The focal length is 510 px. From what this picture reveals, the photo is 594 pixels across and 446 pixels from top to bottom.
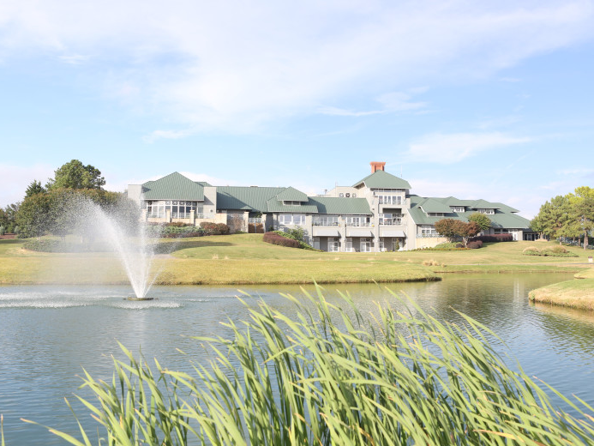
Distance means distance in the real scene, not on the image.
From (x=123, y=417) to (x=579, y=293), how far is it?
28272mm

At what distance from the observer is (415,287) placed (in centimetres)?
3550

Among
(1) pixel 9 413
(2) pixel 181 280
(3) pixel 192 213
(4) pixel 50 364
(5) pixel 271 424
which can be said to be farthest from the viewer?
(3) pixel 192 213

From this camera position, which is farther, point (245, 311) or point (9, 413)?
point (245, 311)

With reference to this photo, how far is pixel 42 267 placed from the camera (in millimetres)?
40019

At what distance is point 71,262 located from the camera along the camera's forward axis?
43.5 meters

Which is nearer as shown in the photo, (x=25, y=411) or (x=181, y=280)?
(x=25, y=411)

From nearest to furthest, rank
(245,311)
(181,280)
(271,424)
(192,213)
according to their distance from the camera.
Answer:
(271,424)
(245,311)
(181,280)
(192,213)

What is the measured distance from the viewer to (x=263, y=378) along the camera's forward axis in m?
4.95

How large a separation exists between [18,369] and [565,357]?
1570 centimetres

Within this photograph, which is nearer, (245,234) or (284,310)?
(284,310)

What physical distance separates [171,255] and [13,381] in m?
42.2

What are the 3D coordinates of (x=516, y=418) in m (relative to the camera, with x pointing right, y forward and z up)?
(2.14, 4.99, -1.90)

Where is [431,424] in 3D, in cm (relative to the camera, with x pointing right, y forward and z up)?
(111, 424, -166)

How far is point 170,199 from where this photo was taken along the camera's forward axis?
3084 inches

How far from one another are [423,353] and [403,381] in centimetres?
60

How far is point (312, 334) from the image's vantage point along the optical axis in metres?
5.05

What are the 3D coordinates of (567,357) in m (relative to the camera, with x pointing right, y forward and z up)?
(8.25, 15.61, -4.09)

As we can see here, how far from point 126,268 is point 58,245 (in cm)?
2134

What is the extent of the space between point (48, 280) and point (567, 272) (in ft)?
151

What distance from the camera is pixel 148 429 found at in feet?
14.0

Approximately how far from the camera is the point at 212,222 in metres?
77.9

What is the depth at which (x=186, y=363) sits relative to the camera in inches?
564
